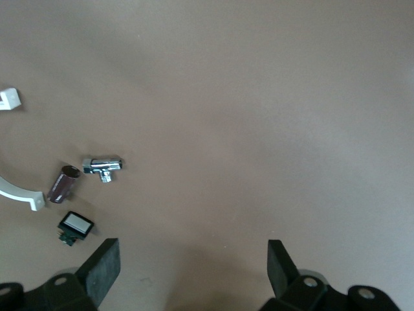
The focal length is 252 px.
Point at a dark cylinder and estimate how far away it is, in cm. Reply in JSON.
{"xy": [63, 184], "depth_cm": 40.0}
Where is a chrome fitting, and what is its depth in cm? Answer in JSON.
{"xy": [102, 167], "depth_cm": 39.6}
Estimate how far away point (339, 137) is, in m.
0.40
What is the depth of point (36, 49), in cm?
34.8
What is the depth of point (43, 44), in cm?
34.5
